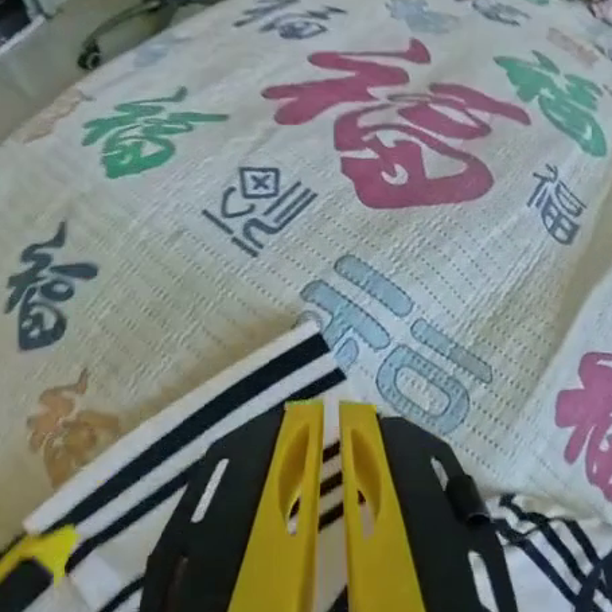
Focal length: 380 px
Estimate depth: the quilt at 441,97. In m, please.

0.299

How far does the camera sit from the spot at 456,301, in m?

0.226

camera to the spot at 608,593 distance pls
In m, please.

0.152

